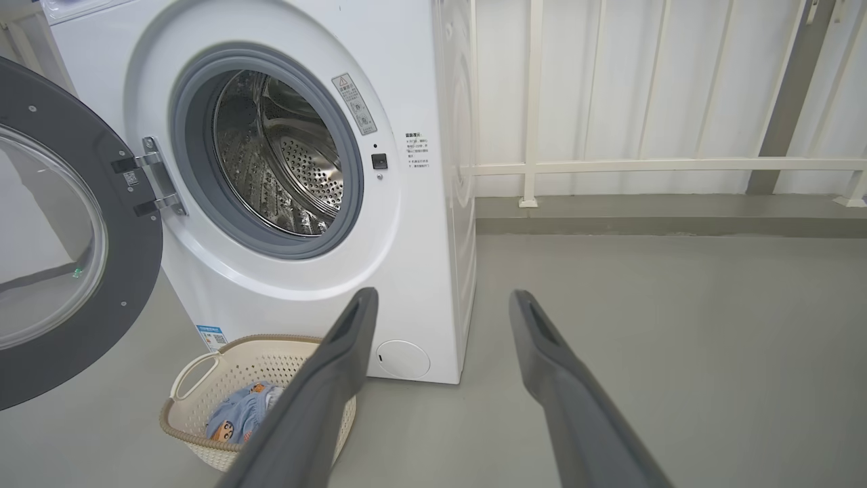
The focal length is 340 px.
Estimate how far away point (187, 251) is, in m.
0.628
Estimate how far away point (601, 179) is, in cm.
135.9
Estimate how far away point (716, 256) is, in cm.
100.5
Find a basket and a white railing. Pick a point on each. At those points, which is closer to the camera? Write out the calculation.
Basket: pixel (257, 358), depth ~ 68.5 cm
White railing: pixel (534, 167), depth ~ 127.1 cm
Depths: 68.5 < 127.1
Closer: basket
